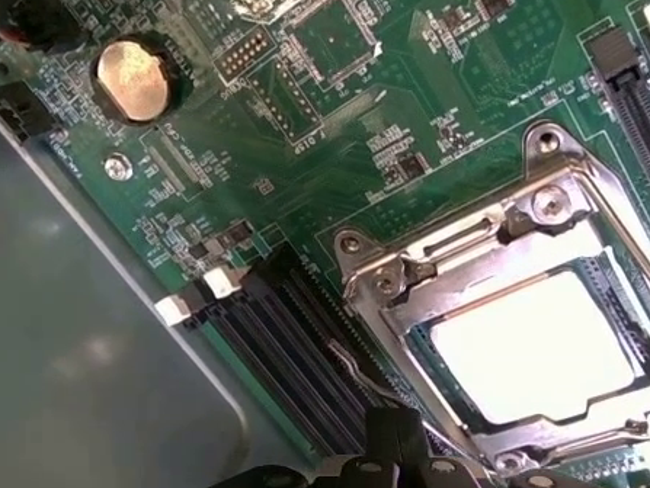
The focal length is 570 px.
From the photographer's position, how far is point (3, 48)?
15.9 cm

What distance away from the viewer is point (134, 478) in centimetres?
14.8

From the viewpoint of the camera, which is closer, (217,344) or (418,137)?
(418,137)

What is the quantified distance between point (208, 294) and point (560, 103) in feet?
0.323

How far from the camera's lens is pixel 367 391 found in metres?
0.174

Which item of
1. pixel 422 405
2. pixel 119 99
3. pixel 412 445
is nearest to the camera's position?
pixel 412 445

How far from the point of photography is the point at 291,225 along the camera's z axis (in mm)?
158

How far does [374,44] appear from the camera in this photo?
0.131 meters

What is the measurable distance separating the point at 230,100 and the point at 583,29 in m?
0.083

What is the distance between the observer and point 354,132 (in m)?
0.141

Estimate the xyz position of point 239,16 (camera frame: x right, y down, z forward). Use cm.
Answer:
(-2.0, -5.3, 13.6)

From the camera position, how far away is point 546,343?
5.64 inches

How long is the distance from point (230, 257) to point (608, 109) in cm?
10.6

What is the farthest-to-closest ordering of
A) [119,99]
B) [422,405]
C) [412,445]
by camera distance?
[422,405] → [119,99] → [412,445]

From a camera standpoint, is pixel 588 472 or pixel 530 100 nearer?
pixel 530 100

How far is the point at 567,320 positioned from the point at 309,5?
97mm

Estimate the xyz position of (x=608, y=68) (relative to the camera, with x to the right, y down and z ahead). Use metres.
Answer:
(0.051, -0.032, 0.102)

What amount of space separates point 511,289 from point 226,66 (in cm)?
8.9

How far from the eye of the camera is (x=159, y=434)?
0.524 feet

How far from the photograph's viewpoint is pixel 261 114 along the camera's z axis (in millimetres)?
146

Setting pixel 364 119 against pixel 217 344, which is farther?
pixel 217 344

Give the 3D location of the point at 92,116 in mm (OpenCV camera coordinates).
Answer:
(-64, -35, 160)

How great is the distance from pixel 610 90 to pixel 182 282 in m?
0.128
